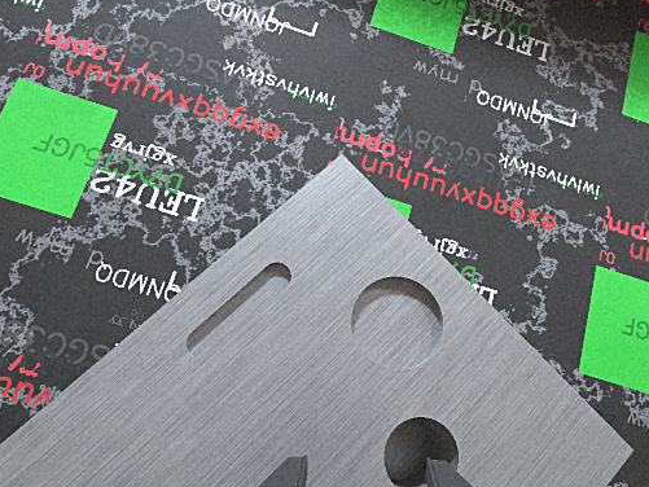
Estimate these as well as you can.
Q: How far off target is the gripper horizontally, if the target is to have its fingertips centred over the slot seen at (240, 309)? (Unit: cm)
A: 6.9
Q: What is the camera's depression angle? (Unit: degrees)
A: 72
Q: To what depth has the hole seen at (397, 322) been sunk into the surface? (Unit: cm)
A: 0.5
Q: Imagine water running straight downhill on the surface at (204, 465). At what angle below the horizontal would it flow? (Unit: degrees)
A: 0
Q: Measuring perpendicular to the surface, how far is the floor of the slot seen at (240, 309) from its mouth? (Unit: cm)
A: 0.4
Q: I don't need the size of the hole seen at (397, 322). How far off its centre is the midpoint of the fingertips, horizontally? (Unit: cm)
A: 5.6
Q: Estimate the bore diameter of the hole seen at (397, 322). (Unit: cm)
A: 4.1
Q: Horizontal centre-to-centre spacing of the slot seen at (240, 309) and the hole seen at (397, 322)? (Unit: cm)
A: 6.7
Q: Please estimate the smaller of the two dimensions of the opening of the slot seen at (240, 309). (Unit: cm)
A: 1.2
